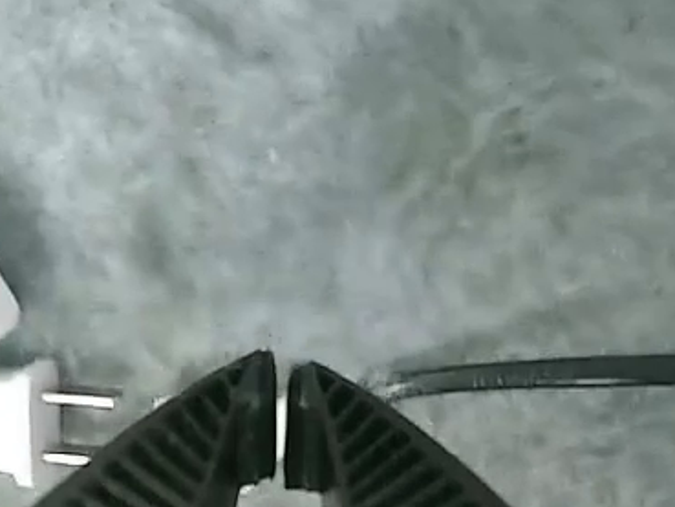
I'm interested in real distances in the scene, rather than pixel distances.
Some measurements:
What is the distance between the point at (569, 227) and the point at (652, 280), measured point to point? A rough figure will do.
2 centimetres

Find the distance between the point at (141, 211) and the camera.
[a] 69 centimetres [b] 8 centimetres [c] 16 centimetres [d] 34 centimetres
[c]

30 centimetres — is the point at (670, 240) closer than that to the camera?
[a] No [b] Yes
[b]

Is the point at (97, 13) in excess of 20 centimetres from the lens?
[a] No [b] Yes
[a]

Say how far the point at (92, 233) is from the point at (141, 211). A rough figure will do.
1 centimetre

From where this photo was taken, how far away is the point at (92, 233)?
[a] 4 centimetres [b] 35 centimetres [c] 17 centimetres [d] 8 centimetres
[c]

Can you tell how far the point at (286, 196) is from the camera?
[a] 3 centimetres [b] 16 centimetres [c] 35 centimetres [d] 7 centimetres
[b]

